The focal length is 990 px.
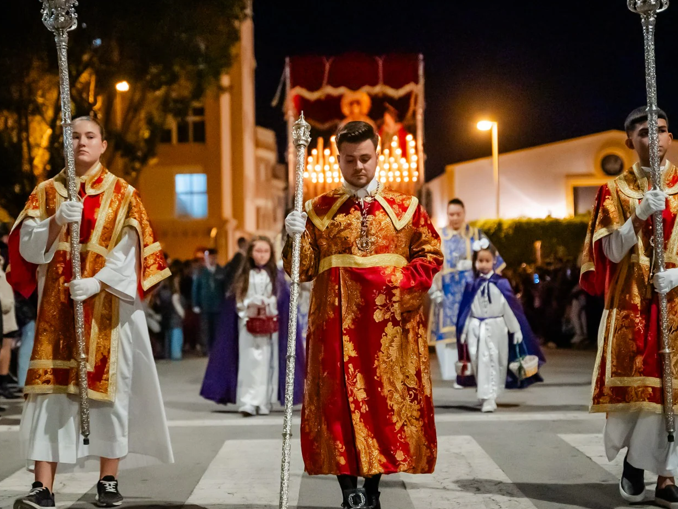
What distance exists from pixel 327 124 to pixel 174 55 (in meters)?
4.33

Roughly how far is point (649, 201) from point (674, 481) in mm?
1735

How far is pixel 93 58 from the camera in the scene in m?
21.7

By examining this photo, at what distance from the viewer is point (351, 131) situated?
5385 mm

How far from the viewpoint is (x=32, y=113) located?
70.6ft

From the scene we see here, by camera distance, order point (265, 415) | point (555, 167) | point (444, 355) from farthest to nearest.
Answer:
point (555, 167) → point (444, 355) → point (265, 415)

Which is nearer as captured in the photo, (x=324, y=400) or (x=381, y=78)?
(x=324, y=400)

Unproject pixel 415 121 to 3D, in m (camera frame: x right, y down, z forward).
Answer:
(1.88, -3.25, 24.31)

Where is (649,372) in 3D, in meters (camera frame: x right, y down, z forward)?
(1.72, 0.65, 5.55)

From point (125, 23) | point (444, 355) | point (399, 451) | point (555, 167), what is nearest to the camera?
point (399, 451)

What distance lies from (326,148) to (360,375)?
19.8m

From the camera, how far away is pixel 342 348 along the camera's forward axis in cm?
528

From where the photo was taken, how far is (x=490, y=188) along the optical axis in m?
42.3

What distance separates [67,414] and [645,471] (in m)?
3.65

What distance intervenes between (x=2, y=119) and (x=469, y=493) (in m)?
19.1

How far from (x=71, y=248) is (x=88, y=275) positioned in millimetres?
256

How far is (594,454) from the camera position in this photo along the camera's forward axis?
711cm

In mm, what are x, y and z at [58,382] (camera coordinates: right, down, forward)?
(-1571, 718, 5530)

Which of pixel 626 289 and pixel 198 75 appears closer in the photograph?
pixel 626 289

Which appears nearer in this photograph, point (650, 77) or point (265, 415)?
point (650, 77)

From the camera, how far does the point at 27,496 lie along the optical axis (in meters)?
5.37

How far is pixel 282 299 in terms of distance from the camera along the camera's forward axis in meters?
10.6

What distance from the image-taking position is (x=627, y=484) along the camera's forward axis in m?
5.62
